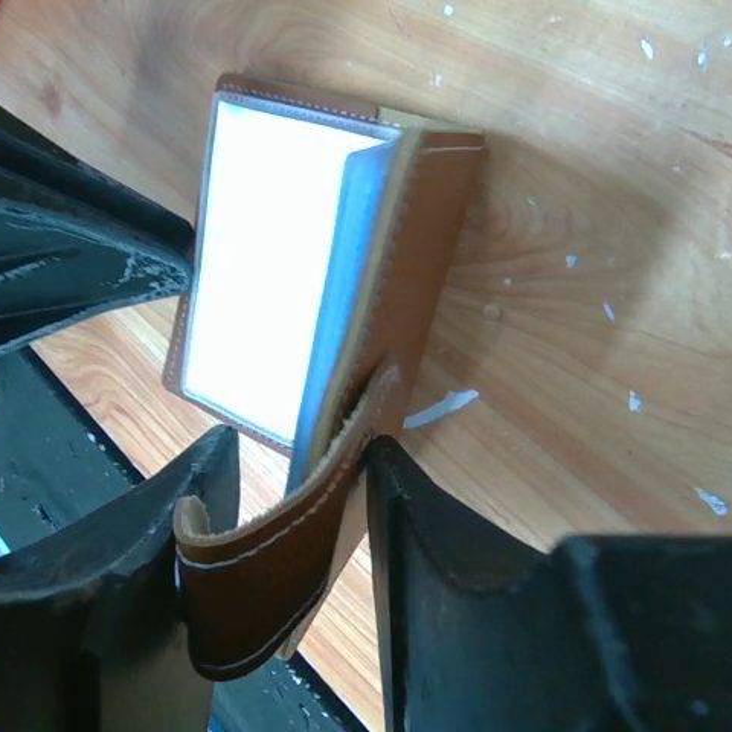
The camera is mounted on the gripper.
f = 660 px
The depth at the brown cover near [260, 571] is ten centimetres.
